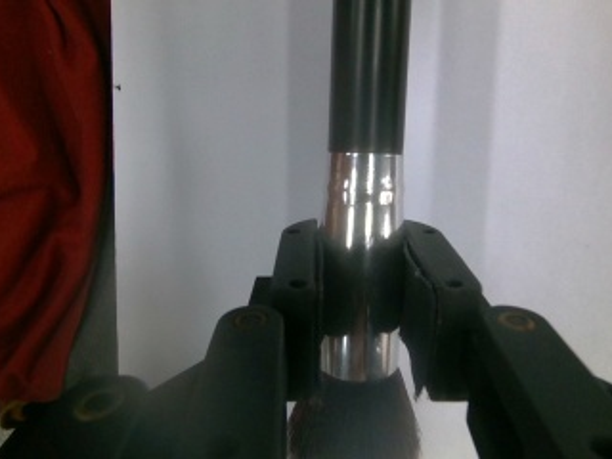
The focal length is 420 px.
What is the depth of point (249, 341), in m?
0.07
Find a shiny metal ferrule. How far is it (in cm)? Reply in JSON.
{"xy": [362, 222], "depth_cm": 8.0}
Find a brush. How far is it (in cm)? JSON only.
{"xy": [352, 421], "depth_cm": 8.1}
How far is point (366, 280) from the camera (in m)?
0.09
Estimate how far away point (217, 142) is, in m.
0.15
